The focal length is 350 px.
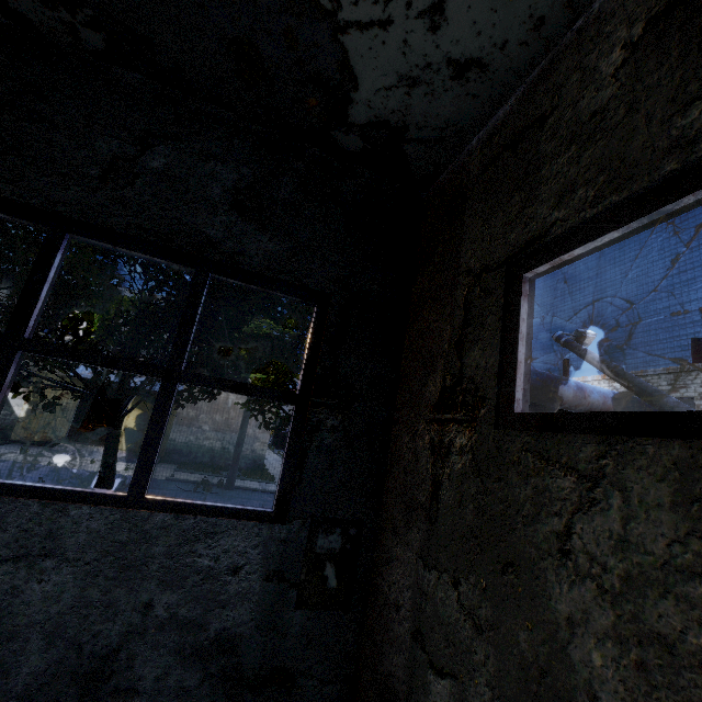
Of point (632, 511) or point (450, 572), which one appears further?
point (450, 572)

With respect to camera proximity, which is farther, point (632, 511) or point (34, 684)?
point (34, 684)

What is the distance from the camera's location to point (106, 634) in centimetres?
290

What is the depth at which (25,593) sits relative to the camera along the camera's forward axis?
278 centimetres

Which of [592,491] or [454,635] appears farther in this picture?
[454,635]

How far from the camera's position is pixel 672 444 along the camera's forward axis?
1.49m

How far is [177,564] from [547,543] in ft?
9.93

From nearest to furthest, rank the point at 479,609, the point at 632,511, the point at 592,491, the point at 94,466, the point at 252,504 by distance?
the point at 632,511 → the point at 592,491 → the point at 479,609 → the point at 252,504 → the point at 94,466

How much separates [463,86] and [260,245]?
2.53m

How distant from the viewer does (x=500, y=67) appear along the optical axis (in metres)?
3.11

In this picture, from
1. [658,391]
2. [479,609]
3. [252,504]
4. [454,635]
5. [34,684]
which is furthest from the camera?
[252,504]

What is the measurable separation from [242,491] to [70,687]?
54.2 feet

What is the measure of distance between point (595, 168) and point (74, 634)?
515 cm

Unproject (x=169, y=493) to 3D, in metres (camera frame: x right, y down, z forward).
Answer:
(-7.90, 6.18, 15.28)

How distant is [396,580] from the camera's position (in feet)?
10.6

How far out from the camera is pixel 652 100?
1.96 m

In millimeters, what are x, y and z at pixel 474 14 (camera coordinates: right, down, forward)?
(975, -2656, 2773)

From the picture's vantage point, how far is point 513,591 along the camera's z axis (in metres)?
2.04

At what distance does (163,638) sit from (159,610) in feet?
0.77

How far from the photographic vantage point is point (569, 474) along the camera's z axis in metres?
1.89

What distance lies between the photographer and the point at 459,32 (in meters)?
2.90

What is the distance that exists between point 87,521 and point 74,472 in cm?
1710

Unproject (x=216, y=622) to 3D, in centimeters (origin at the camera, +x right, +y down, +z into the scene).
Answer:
(-121, 245, 316)
